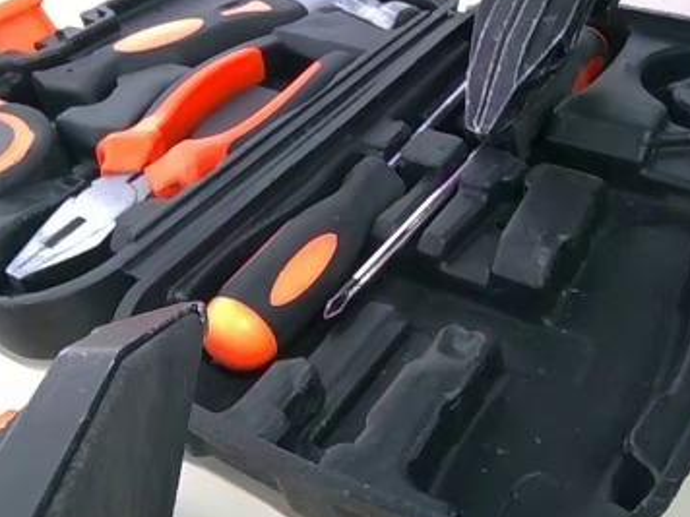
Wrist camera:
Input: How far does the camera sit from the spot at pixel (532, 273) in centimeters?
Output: 20.5 cm
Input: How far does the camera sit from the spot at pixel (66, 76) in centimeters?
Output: 31.0 cm
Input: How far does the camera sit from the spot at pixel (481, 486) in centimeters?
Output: 16.8 cm
